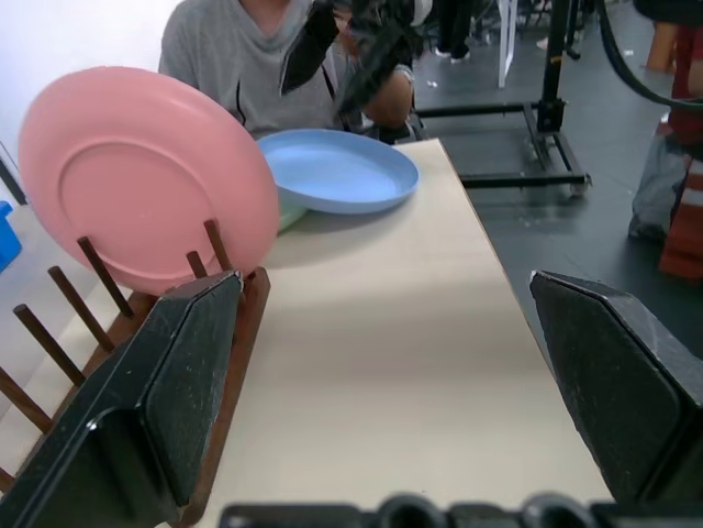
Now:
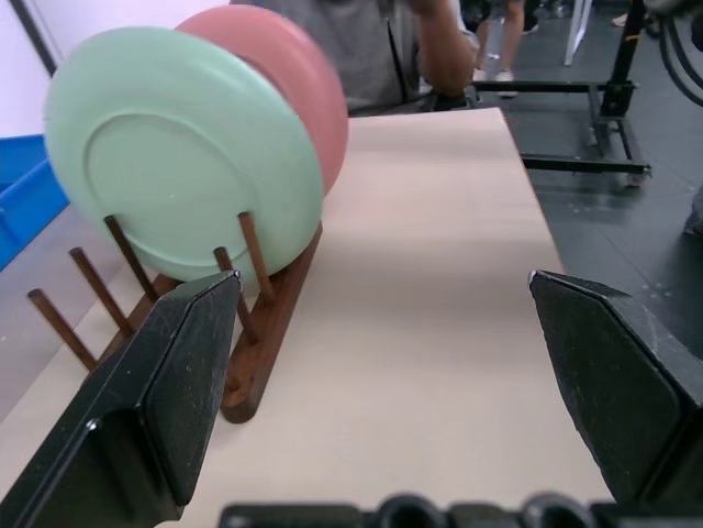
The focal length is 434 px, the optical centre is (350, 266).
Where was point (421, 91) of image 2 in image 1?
[364, 126]
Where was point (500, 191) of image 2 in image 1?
[444, 224]
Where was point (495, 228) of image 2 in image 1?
[443, 262]
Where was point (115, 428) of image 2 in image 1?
on the gripper
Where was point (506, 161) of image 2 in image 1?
[448, 192]
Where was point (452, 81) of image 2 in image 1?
[393, 115]
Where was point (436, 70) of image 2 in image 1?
[375, 106]
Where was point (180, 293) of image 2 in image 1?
on the gripper
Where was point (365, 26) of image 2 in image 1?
hidden
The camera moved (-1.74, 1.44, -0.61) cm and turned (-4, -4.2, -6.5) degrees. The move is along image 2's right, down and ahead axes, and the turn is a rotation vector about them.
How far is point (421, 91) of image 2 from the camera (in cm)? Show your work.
In image 1: (364, 126)
Lens distortion: small
With the camera's turn undone = (364, 126) rotated by (4, 4.2, 6.5) degrees = (415, 95)
Disparity in x = 415 - 421 = -6 px, too small to triangulate
Depth by eye ≈ 94.8 cm
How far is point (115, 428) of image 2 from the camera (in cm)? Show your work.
In image 1: it moves with the camera, so can't triangulate
Depth by eye ≈ 5.8 cm
